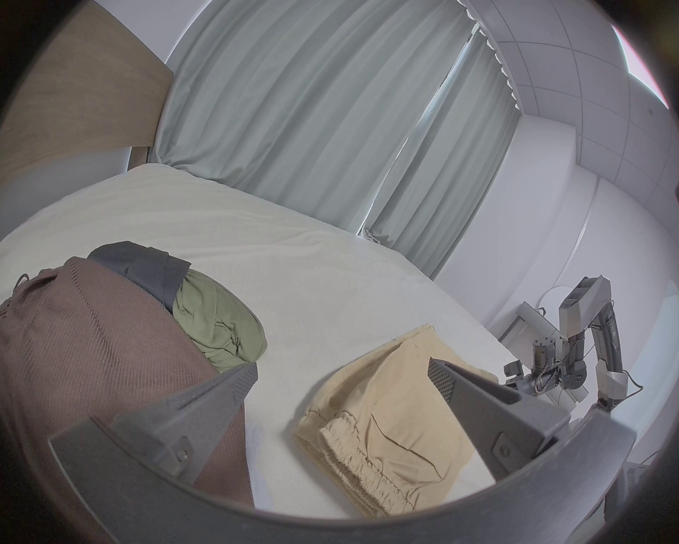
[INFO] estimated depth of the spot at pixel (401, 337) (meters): 0.397
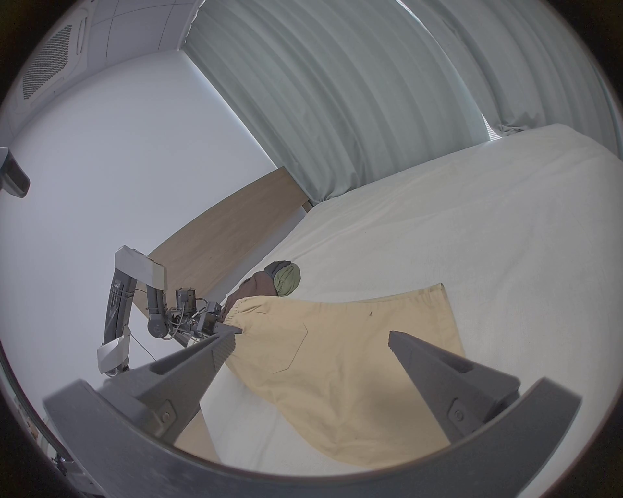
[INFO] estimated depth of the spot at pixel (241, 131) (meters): 1.263
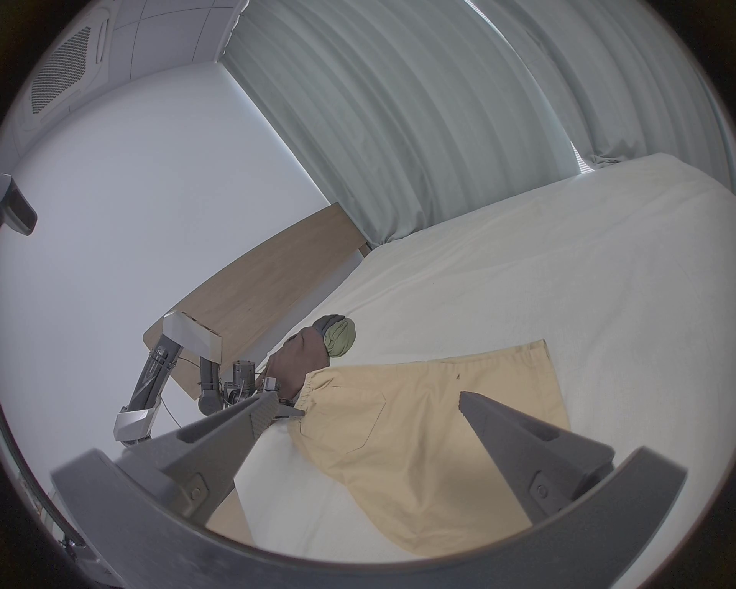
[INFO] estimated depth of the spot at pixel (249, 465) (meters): 0.344
